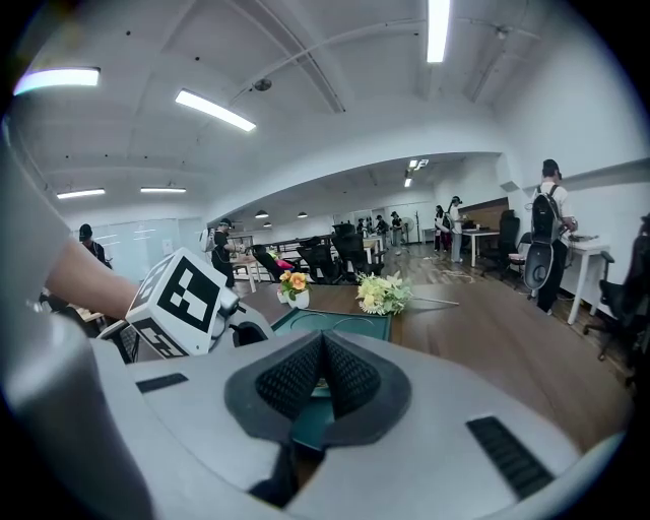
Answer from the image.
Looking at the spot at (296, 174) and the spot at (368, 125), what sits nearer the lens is the spot at (368, 125).
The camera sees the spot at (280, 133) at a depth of 2.77 m.
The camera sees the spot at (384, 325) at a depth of 0.28 m.
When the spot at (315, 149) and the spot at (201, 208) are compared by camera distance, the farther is the spot at (201, 208).
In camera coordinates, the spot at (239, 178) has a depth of 3.52 m.
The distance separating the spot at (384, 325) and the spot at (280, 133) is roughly 3.95 m.
